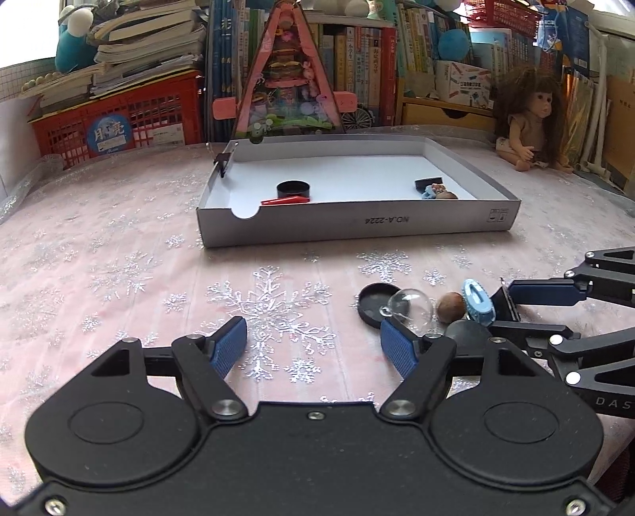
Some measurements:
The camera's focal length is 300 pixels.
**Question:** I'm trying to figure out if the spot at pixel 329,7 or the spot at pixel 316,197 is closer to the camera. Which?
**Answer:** The spot at pixel 316,197

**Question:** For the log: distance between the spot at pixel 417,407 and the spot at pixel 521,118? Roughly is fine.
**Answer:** ~65 cm

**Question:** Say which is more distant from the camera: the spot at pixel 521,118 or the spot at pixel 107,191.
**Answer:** The spot at pixel 521,118

